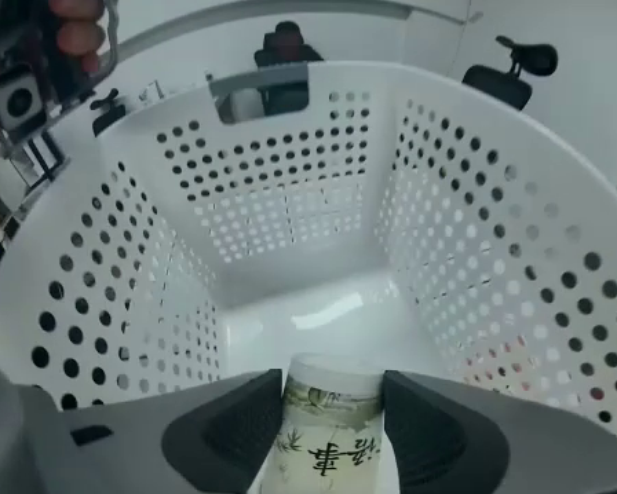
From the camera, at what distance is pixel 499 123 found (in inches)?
3.50

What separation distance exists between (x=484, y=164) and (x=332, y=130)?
13.9 cm

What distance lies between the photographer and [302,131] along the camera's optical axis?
0.192 m

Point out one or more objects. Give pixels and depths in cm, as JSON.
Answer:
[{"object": "basket", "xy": [508, 271], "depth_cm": 10.5}]

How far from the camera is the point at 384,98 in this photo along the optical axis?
16.9 centimetres

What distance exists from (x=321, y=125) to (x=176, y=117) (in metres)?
0.129

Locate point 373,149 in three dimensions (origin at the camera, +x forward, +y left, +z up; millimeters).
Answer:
(210, -68, 106)

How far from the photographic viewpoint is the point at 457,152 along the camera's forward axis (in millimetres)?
127

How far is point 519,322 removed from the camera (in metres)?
0.097

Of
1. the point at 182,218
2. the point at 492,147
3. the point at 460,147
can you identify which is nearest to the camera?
the point at 492,147

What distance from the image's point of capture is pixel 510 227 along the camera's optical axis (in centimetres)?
10.0

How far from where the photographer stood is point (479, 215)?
122mm

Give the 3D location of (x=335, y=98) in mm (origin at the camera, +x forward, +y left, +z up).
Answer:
(173, -22, 137)

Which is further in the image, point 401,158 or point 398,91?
point 401,158

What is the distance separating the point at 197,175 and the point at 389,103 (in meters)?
0.193

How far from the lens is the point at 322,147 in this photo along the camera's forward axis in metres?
0.206

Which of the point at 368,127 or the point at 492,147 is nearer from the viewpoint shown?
the point at 492,147

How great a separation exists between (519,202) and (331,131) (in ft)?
0.560
